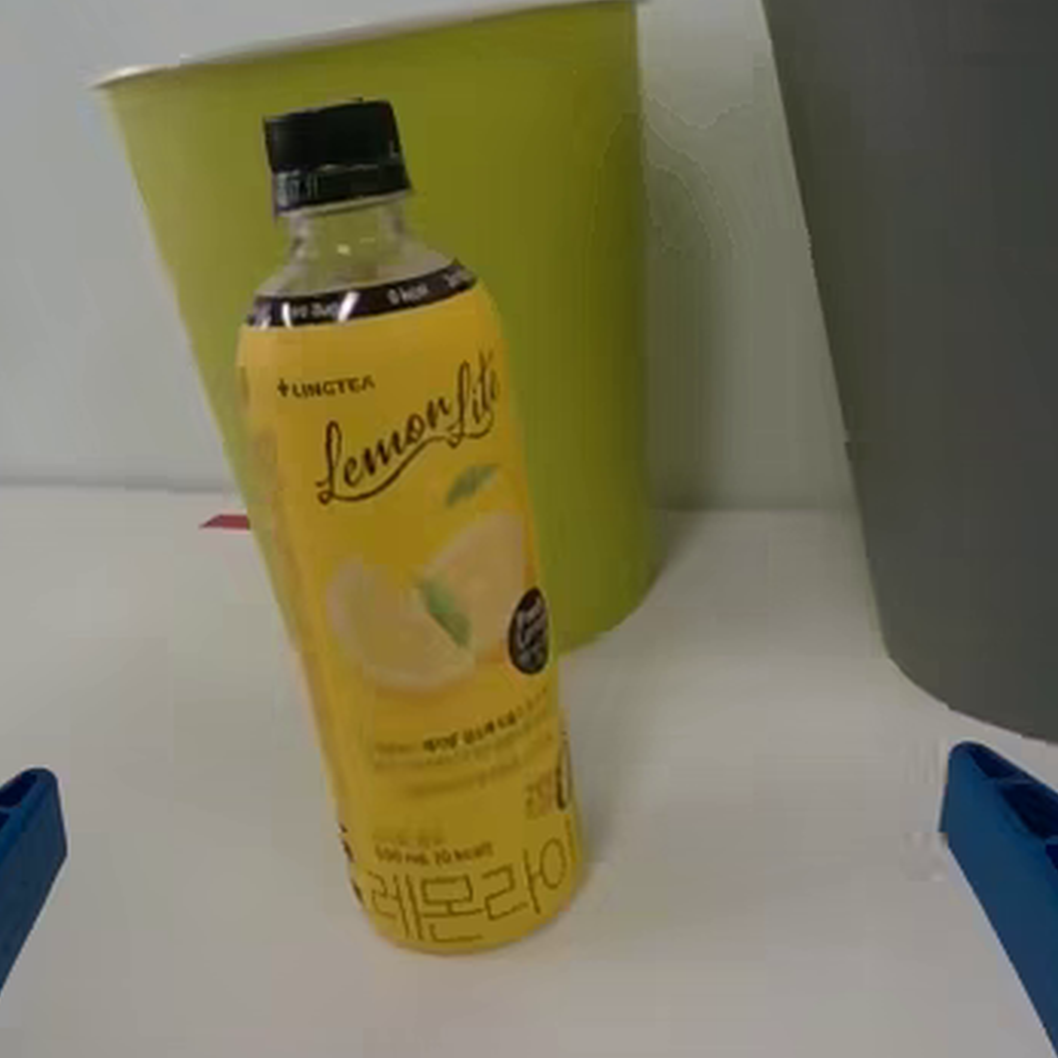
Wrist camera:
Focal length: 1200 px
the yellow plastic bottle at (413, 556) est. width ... 61mm
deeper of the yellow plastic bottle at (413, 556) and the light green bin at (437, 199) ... The light green bin
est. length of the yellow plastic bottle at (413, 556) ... 204mm
